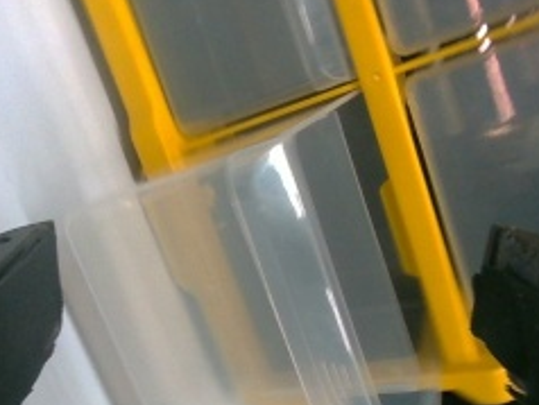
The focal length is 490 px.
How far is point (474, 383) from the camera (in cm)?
19.6
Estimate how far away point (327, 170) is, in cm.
17.8
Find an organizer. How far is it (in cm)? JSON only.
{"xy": [229, 286], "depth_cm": 22.9}
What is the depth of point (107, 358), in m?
0.188
